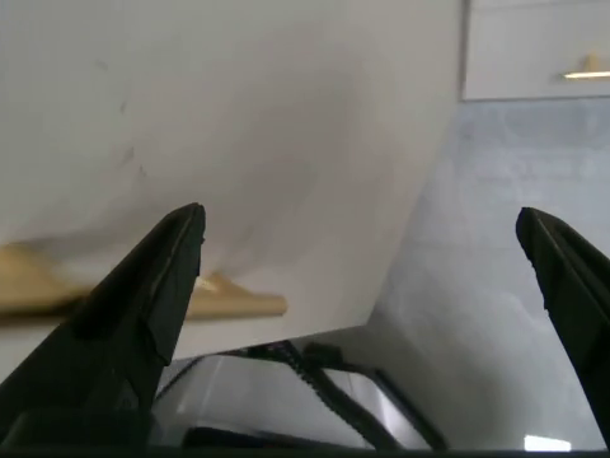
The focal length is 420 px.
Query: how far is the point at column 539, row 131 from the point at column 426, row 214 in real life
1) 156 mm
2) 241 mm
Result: 2
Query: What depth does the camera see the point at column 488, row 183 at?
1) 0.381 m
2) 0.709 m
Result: 2
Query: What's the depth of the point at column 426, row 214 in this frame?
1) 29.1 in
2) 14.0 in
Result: 1
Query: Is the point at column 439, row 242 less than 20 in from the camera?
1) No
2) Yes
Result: 1
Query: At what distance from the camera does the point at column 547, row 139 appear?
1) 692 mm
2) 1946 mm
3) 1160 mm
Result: 1
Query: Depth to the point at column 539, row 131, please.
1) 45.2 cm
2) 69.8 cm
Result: 2
